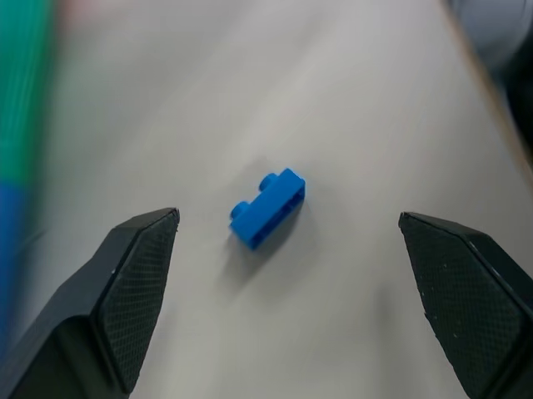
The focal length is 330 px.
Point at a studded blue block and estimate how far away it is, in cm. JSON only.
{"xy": [267, 208], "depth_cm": 12.8}
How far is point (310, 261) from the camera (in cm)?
12.9
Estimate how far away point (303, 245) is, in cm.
13.2
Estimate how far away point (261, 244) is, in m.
0.136
